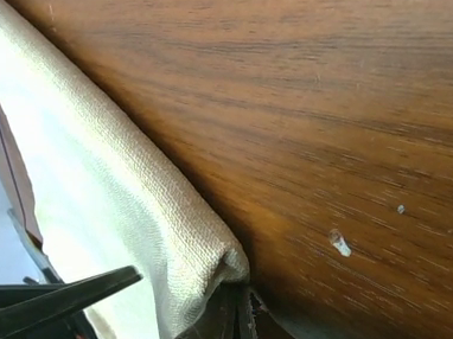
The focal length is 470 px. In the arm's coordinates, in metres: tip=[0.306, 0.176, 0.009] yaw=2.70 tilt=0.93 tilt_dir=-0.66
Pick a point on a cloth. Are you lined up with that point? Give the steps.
Cloth: at (182, 253)
Spot straight below the gripper: (244, 288)
Gap right in the image: about -0.006 m
Gap up in the image: about 0.020 m
Image right, in the arm's axes = (cos(yaw), sin(yaw)) = (cos(2.70), sin(2.70)) = (-0.904, 0.427)
Image up, in the arm's axes = (-sin(yaw), cos(yaw)) = (-0.427, -0.904)
Move = gap right * image right + gap up * image up = -0.006 * (-0.904, 0.427) + 0.020 * (-0.427, -0.904) = (-0.003, -0.021) m
Target = tip + move = (0.306, 0.176) + (-0.003, -0.021) = (0.303, 0.155) m
Length of the move = sqrt((-0.003)^2 + (-0.021)^2) = 0.021 m
Lined up (within 0.02 m)? 0.021 >= 0.02, so no
